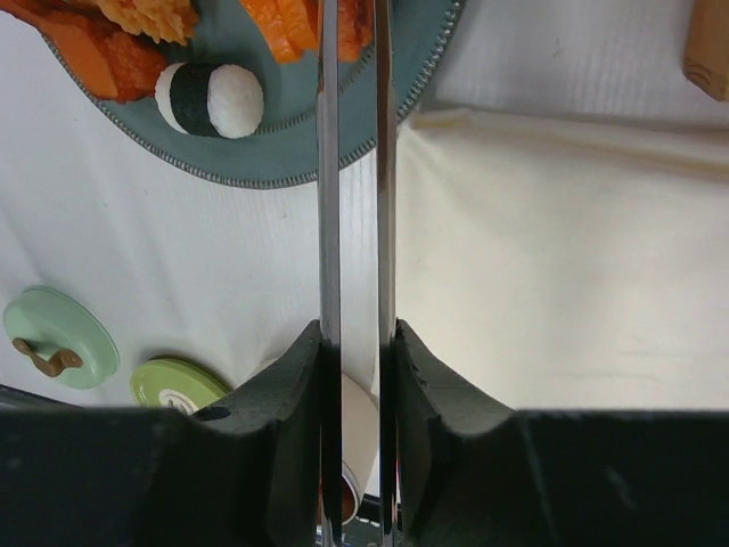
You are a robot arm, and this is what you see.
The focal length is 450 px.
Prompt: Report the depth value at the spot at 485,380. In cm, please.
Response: 26

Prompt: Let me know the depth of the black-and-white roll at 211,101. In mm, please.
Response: 193

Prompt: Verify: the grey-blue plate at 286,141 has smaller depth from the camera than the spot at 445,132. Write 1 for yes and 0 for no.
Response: 0

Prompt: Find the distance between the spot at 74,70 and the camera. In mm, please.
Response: 200

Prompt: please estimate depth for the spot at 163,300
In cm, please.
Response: 34

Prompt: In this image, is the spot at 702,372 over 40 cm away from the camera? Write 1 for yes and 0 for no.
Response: 0

